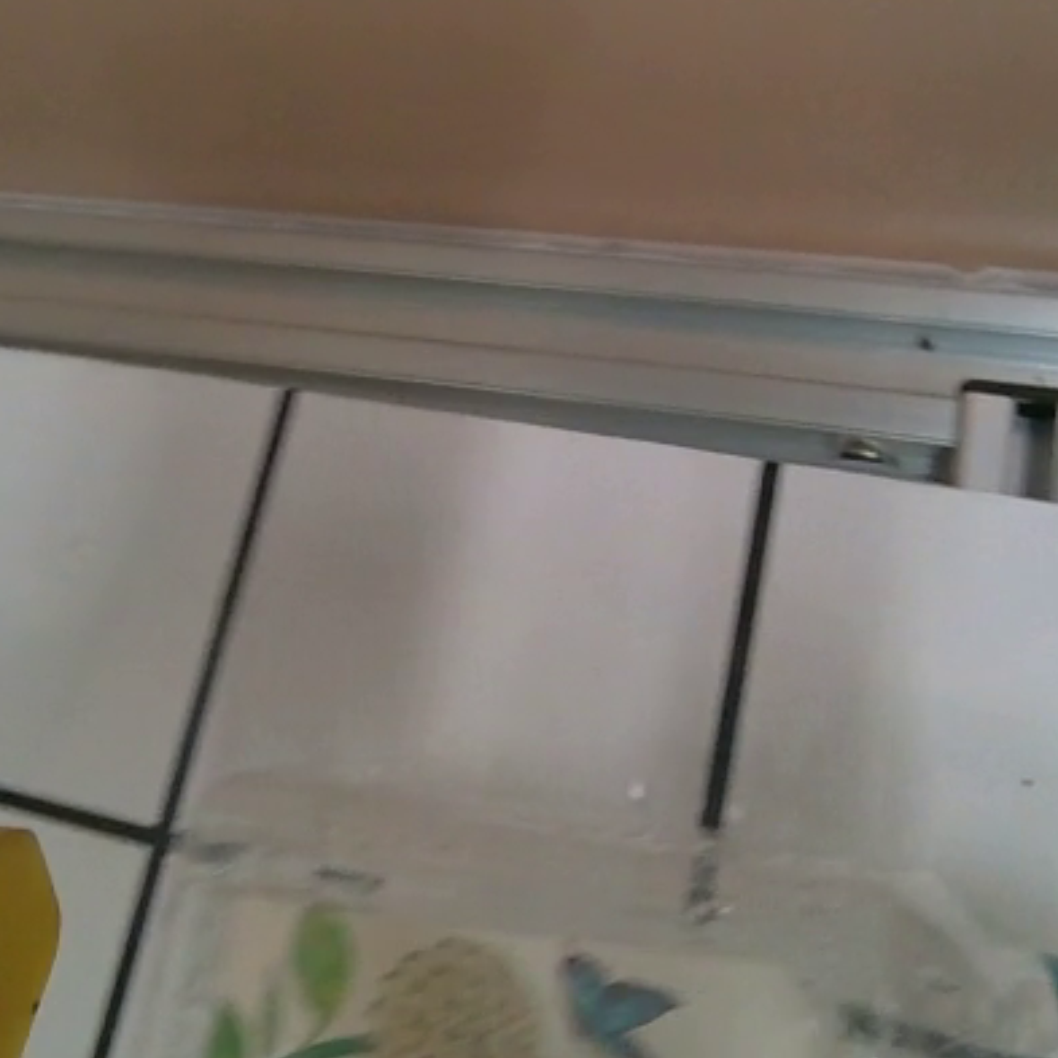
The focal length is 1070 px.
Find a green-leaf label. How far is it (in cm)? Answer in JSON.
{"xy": [321, 954], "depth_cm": 13.2}
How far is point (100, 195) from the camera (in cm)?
27.3
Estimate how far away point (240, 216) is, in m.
0.248
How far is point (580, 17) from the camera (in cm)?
18.9
